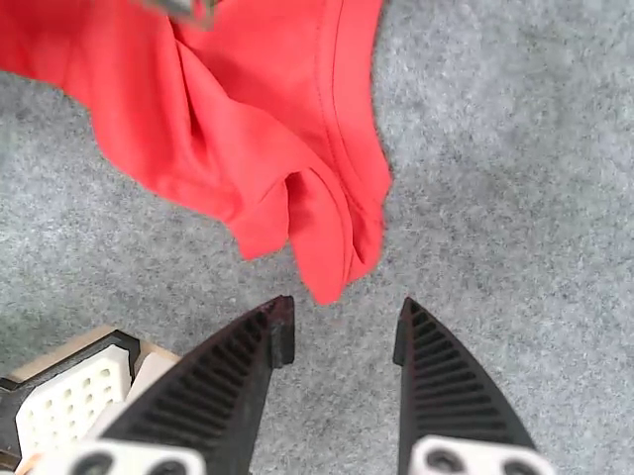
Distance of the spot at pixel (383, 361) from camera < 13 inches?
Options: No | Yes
Yes
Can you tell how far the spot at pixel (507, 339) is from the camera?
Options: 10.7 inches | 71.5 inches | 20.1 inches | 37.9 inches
10.7 inches
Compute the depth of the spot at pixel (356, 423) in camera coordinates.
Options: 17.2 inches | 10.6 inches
10.6 inches
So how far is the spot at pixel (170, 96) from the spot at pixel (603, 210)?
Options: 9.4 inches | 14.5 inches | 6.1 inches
9.4 inches
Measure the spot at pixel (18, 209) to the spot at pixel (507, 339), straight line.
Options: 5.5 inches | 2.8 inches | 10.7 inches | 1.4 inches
10.7 inches
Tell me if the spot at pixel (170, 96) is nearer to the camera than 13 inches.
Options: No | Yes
Yes
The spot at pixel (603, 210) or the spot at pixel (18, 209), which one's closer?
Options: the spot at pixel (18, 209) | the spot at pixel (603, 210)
the spot at pixel (18, 209)
